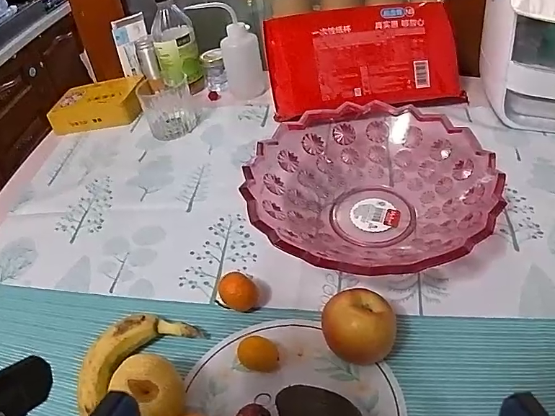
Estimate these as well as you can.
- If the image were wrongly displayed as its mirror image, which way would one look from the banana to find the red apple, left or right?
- Left
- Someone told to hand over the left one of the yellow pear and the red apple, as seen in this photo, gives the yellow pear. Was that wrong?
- No
